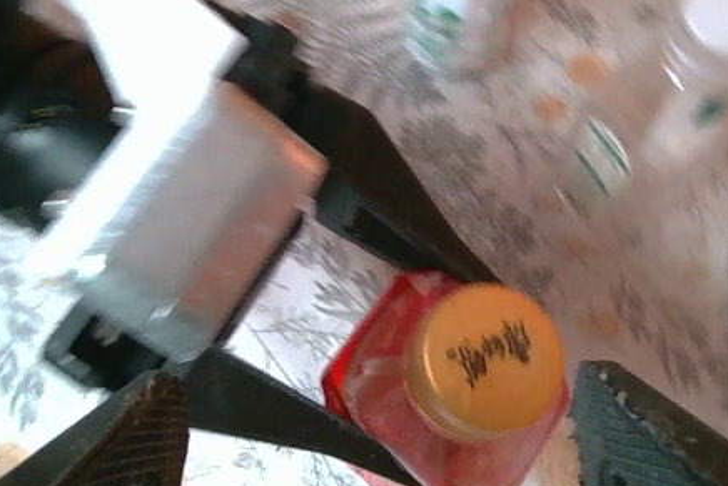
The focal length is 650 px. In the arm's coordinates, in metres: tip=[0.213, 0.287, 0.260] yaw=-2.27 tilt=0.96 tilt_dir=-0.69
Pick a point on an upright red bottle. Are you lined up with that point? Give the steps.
Upright red bottle: at (389, 399)
Going straight down, the gripper lands at: (384, 451)
Offset right in the picture ≈ 0.002 m
Offset up in the picture ≈ 0.012 m
Picture right, in the arm's axes = (cos(yaw), sin(yaw)) = (cos(-2.27), sin(-2.27)) = (-0.644, -0.765)
Picture up, in the arm's axes = (-sin(yaw), cos(yaw)) = (0.765, -0.644)
Move = offset right · picture right + offset up · picture up = 0.002 · (-0.644, -0.765) + 0.012 · (0.765, -0.644) = (0.008, -0.009) m
Target = tip + move = (0.213, 0.287) + (0.008, -0.009) = (0.221, 0.278) m
Length of the move = √(0.008² + (-0.009)²) = 0.012 m
Lined up (within 0.02 m)? 0.012 < 0.02, so yes
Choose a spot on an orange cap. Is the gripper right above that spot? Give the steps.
Orange cap: at (485, 358)
Going straight down, the gripper lands at: (384, 451)
Offset right in the picture ≈ 0.020 m
Offset up in the picture ≈ 0.012 m
Picture right, in the arm's axes = (cos(yaw), sin(yaw)) = (cos(-2.27), sin(-2.27)) = (-0.644, -0.765)
Picture up, in the arm's axes = (-sin(yaw), cos(yaw)) = (0.765, -0.644)
Move = offset right · picture right + offset up · picture up = 0.020 · (-0.644, -0.765) + 0.012 · (0.765, -0.644) = (-0.004, -0.023) m
Target = tip + move = (0.213, 0.287) + (-0.004, -0.023) = (0.209, 0.264) m
Length of the move = √((-0.004)² + (-0.023)²) = 0.023 m
Lined up (within 0.02 m)? 0.023 ≥ 0.02, so no
